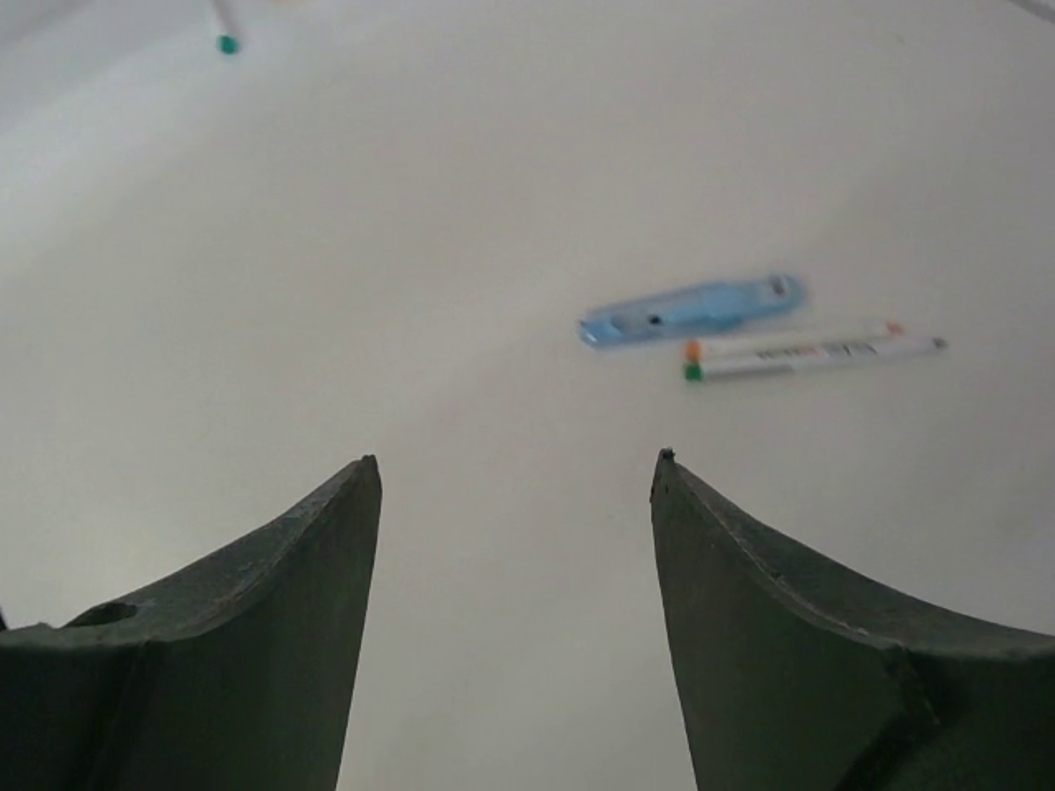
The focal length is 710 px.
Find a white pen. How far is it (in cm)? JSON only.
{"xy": [839, 353], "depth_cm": 36.3}
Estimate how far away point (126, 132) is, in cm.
49.2
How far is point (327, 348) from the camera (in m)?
0.403
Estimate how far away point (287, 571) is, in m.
0.089
